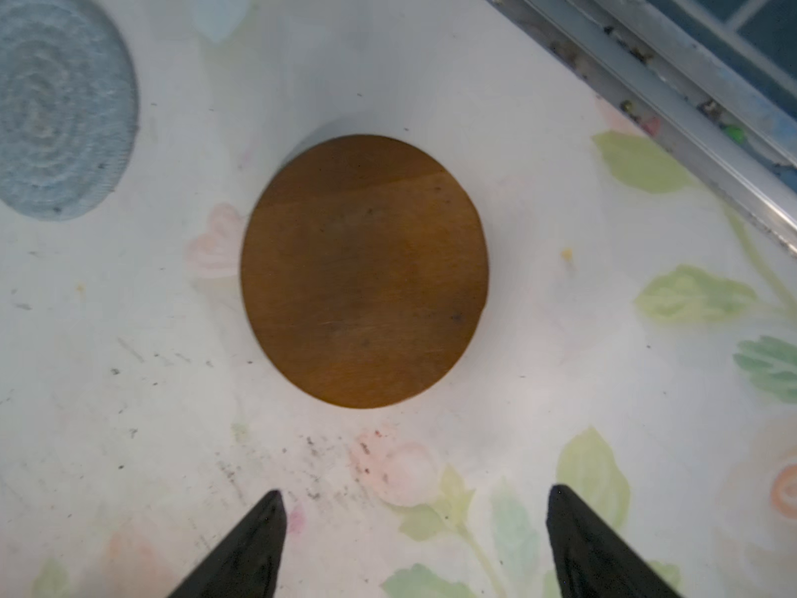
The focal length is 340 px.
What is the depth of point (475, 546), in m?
0.156
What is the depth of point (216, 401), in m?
0.174
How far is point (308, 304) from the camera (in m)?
0.153
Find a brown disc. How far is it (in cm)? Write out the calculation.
Position in the image: (366, 256)
Edges: (316, 397), (410, 146)
Size in the image = √((410 - 316)² + (397 - 146)²) = 268 px
Physical size ≈ 11.1 cm
Distance = focal length · physical size / size in the image = 340 · 11.1 / 268 = 14.1 cm
